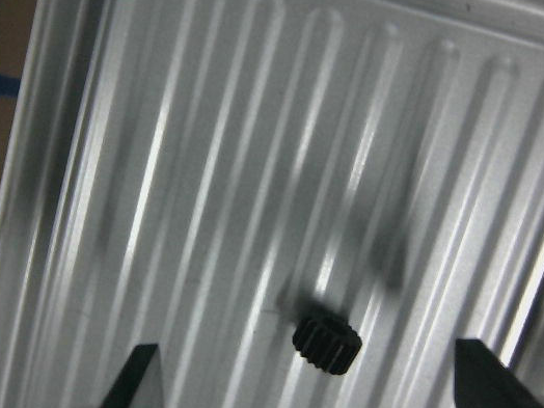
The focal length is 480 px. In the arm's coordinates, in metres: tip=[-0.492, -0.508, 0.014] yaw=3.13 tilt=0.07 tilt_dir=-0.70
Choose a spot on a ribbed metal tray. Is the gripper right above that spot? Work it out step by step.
Ribbed metal tray: at (193, 137)
Where the gripper would land: (304, 352)
Offset right in the picture ≈ -0.037 m
Offset up in the picture ≈ 0.072 m
Picture right, in the arm's axes = (cos(yaw), sin(yaw)) = (cos(3.13), sin(3.13)) = (-1.000, 0.012)
Picture up, in the arm's axes = (-sin(yaw), cos(yaw)) = (-0.012, -1.000)
Move = offset right × picture right + offset up × picture up = -0.037 × (-1.000, 0.012) + 0.072 × (-0.012, -1.000) = (0.036, -0.072) m
Target = tip + move = (-0.492, -0.508) + (0.036, -0.072) = (-0.456, -0.580) m
Length of the move = √(0.036² + (-0.072)²) = 0.080 m
Lined up (within 0.02 m)? 0.080 ≥ 0.02, so no
